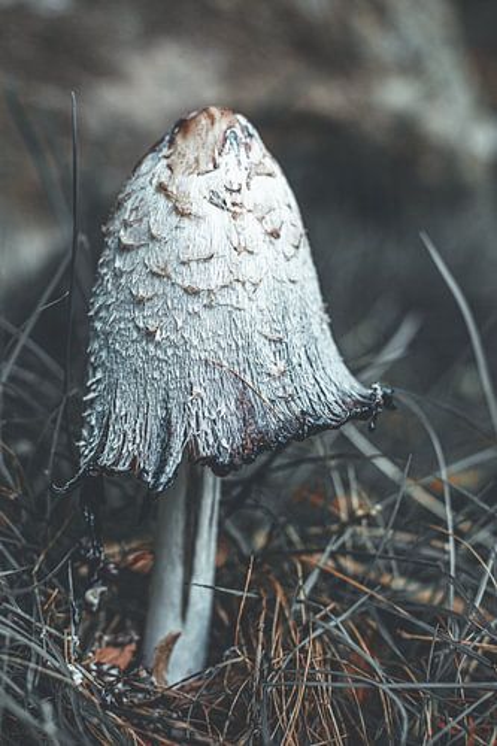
Guess how far the mushroom stem is from the lens.
Roughly 11.4 in from the viewpoint.
Let me know whether the mushroom stem exceeds 1 in in width.
Nope.
